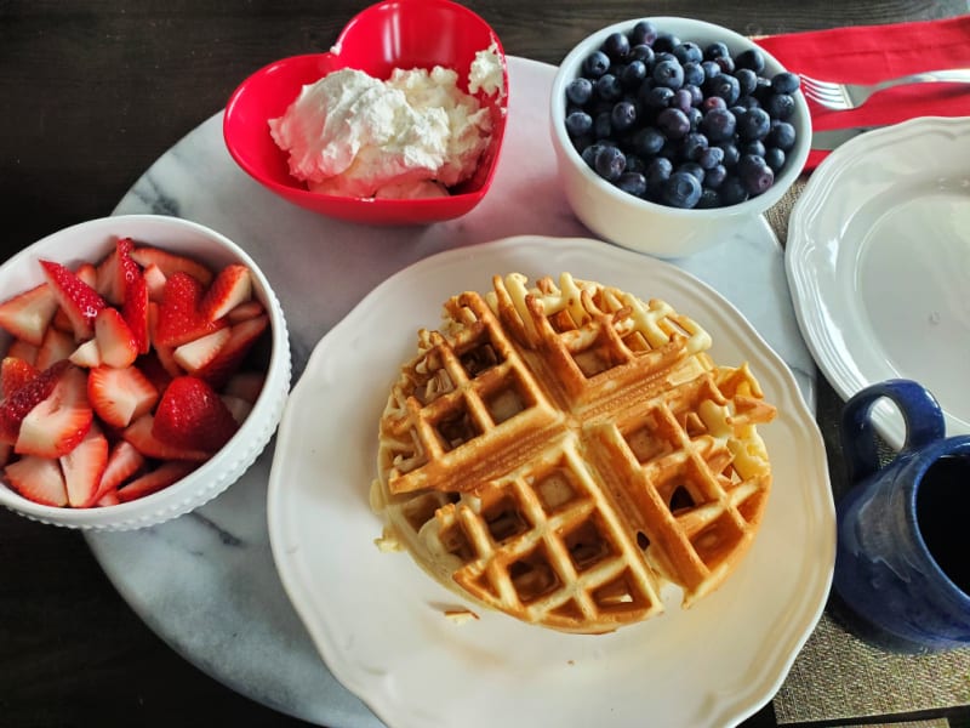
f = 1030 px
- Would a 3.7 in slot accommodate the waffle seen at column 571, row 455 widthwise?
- No.
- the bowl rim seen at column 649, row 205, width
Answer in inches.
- 5.3 in.
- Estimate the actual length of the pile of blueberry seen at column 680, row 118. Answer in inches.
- 4.7 in.
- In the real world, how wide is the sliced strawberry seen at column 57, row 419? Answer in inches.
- 1.0 in.
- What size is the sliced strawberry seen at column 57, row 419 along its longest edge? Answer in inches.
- 1.7 in.
